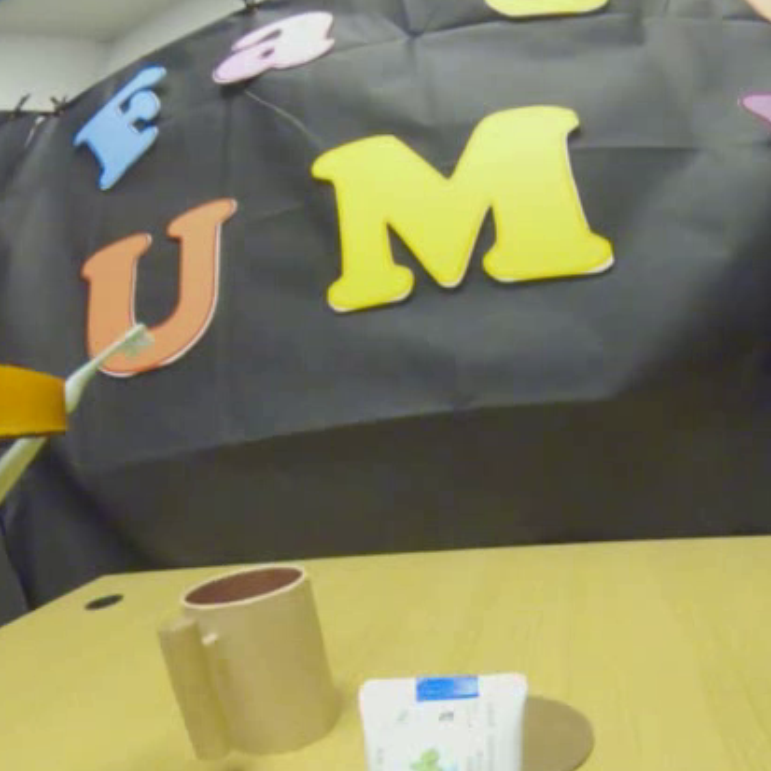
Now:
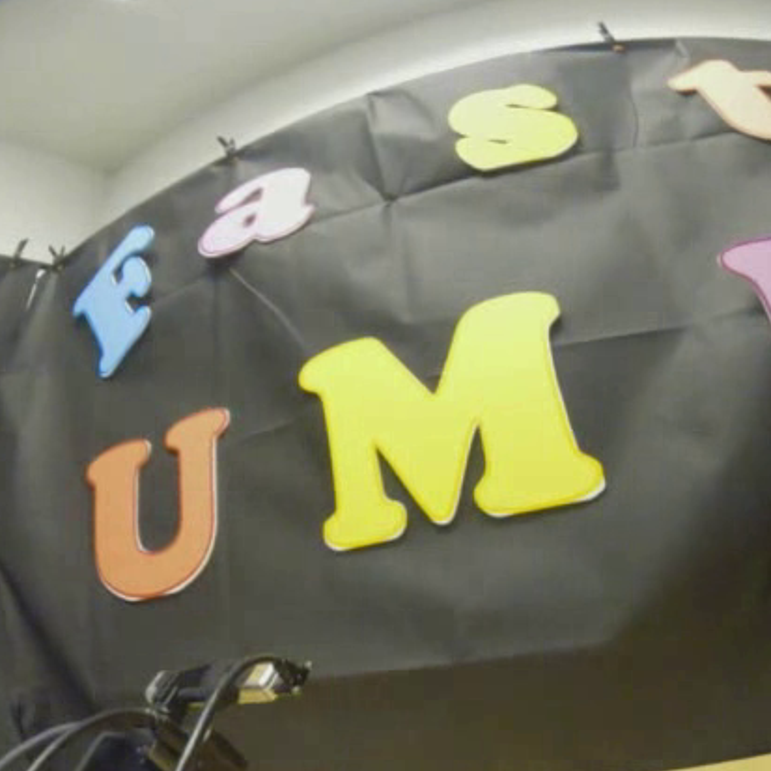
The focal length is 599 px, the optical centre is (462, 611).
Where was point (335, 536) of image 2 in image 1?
[339, 298]
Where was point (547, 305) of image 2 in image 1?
[567, 117]
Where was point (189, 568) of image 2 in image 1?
[186, 338]
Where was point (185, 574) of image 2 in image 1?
[182, 343]
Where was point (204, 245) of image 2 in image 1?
[218, 75]
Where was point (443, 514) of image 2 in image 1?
[450, 278]
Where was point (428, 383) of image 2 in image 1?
[443, 171]
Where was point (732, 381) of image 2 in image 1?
[743, 192]
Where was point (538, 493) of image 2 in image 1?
[547, 263]
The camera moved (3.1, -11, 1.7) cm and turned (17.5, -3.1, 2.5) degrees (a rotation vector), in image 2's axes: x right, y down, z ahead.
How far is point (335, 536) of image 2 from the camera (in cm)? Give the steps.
Match in image 1: (339, 298)
Lens distortion: too large to triangulate
Depth by eye ≈ 74.6 cm
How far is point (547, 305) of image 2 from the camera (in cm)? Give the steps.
Match in image 1: (567, 117)
Lens distortion: too large to triangulate
Depth by eye ≈ 64.9 cm
